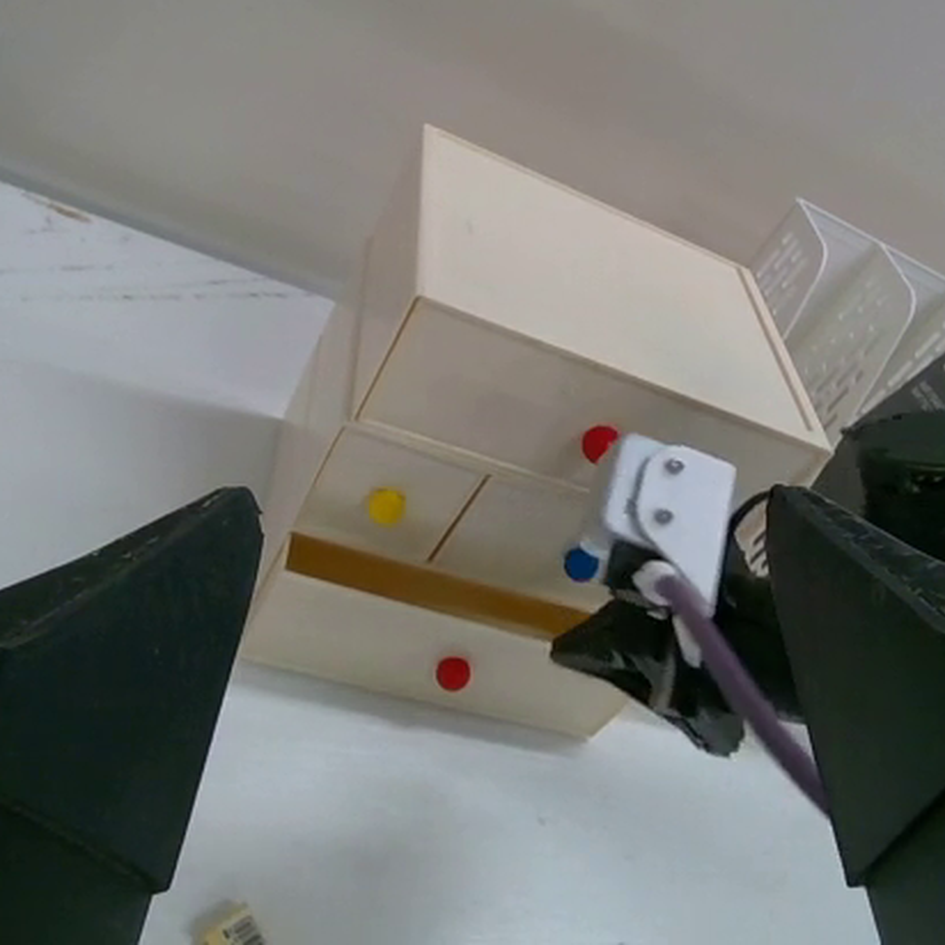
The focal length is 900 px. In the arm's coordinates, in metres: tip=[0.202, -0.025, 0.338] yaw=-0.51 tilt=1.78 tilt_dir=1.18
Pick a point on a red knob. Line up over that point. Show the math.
Red knob: pixel (455, 670)
Going straight down, the gripper lands: below the image
Error right in the image ≈ 0.109 m
Error up in the image ≈ 0.195 m
Image right, in the arm's axes = (cos(yaw), sin(yaw)) = (cos(-0.51), sin(-0.51)) = (0.873, -0.488)
Image up, in the arm's axes = (-sin(yaw), cos(yaw)) = (0.488, 0.873)
Move = error right × image right + error up × image up = 0.109 × (0.873, -0.488) + 0.195 × (0.488, 0.873) = (0.190, 0.117) m
Goal = tip + move = (0.202, -0.025) + (0.190, 0.117) = (0.392, 0.092) m
Distance to move = √(0.190² + 0.117²) = 0.223 m
Lined up to begin with (within 0.02 m)? 0.223 ≥ 0.02, so no
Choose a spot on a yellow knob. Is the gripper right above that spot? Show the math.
Yellow knob: pixel (384, 503)
Going straight down, the gripper lands: below the image
Error right in the image ≈ 0.032 m
Error up in the image ≈ 0.216 m
Image right, in the arm's axes = (cos(yaw), sin(yaw)) = (cos(-0.51), sin(-0.51)) = (0.873, -0.488)
Image up, in the arm's axes = (-sin(yaw), cos(yaw)) = (0.488, 0.873)
Move = error right × image right + error up × image up = 0.032 × (0.873, -0.488) + 0.216 × (0.488, 0.873) = (0.133, 0.173) m
Goal = tip + move = (0.202, -0.025) + (0.133, 0.173) = (0.335, 0.148) m
Distance to move = √(0.133² + 0.173²) = 0.218 m
Lined up (within 0.02 m)? 0.218 ≥ 0.02, so no
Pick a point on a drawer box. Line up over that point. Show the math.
Drawer box: pixel (354, 636)
Going straight down, the gripper lands: below the image
Error right in the image ≈ 0.050 m
Error up in the image ≈ 0.195 m
Image right, in the arm's axes = (cos(yaw), sin(yaw)) = (cos(-0.51), sin(-0.51)) = (0.873, -0.488)
Image up, in the arm's axes = (-sin(yaw), cos(yaw)) = (0.488, 0.873)
Move = error right × image right + error up × image up = 0.050 × (0.873, -0.488) + 0.195 × (0.488, 0.873) = (0.139, 0.146) m
Goal = tip + move = (0.202, -0.025) + (0.139, 0.146) = (0.341, 0.121) m
Distance to move = √(0.139² + 0.146²) = 0.202 m
Lined up to begin with (within 0.02 m)? 0.202 ≥ 0.02, so no
